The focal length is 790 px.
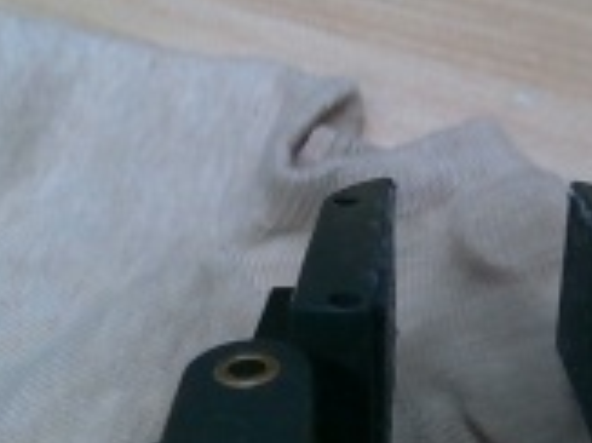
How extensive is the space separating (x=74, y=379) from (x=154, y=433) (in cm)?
2.5

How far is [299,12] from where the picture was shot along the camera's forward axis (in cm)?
16.3

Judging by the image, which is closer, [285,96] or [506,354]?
[506,354]

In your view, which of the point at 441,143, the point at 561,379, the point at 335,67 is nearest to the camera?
the point at 561,379

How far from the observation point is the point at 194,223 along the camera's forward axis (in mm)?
135

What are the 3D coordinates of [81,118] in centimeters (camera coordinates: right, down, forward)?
(-3.9, -1.9, 15.4)

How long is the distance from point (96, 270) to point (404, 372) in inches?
2.35

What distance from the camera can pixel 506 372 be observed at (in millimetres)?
99

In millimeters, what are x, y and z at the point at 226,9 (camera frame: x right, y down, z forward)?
(-13, -44, 166)

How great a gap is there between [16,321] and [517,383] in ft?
0.270

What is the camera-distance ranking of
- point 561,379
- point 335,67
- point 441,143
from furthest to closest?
point 335,67 > point 441,143 > point 561,379

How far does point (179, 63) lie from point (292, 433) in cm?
10.7

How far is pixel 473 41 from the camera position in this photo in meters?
0.153

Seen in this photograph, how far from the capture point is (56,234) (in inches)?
5.67

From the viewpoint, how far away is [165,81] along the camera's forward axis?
0.506 feet

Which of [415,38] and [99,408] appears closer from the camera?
[99,408]

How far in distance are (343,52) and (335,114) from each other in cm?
1.8

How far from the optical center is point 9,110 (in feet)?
0.508

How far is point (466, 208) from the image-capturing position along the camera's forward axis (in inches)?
4.66

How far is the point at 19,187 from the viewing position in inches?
5.91

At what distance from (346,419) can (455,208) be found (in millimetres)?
54

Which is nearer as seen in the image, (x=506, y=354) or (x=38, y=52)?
(x=506, y=354)

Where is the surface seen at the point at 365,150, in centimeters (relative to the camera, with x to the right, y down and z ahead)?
(1.2, -1.2, 13.4)
